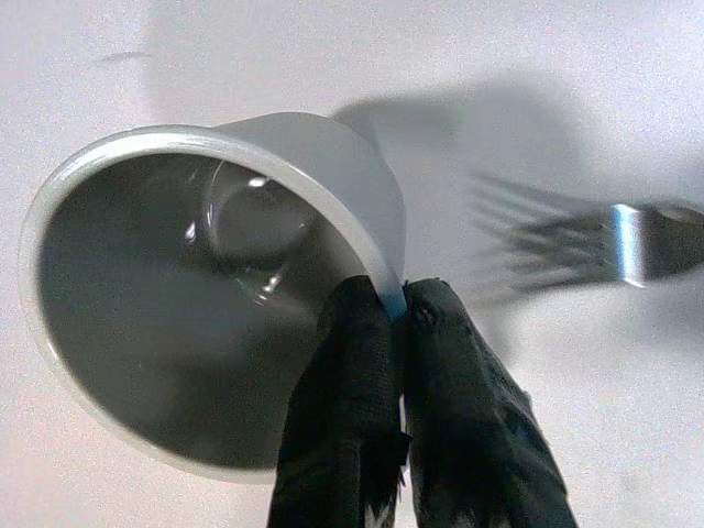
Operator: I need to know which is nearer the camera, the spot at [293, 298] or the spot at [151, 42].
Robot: The spot at [293, 298] is closer to the camera.
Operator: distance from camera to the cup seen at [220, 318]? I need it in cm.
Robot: Somewhere near 15.4cm.
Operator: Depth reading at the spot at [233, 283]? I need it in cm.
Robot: I'd estimate 16.7cm.
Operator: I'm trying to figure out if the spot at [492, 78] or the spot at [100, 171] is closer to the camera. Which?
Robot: The spot at [100, 171], it seems.
